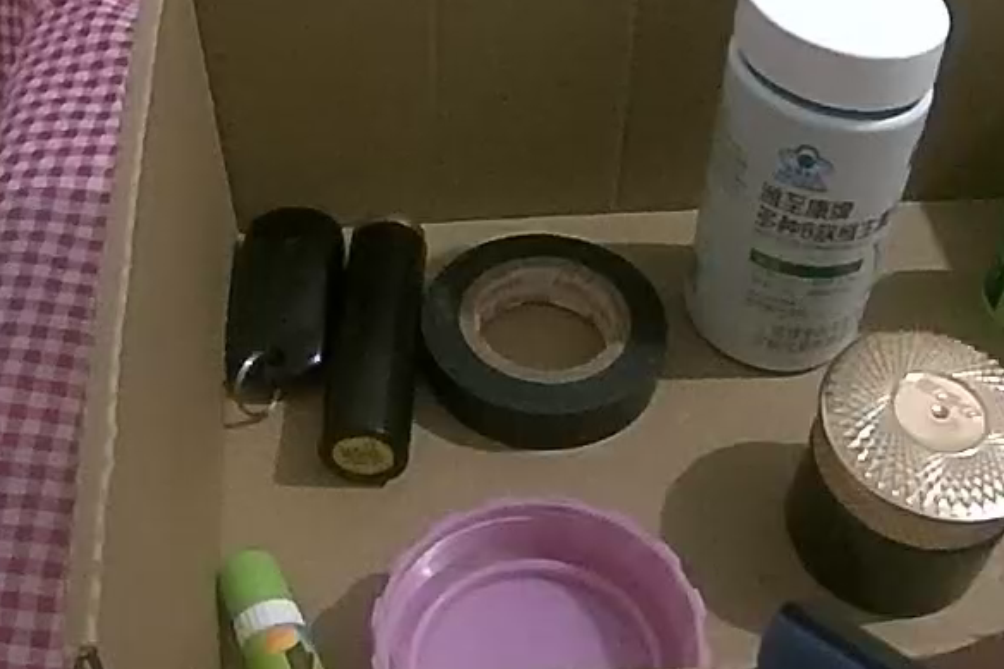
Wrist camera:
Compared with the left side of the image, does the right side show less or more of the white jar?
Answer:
More.
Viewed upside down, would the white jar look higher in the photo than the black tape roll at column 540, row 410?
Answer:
No.
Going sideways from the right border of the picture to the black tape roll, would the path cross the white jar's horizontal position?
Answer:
Yes.
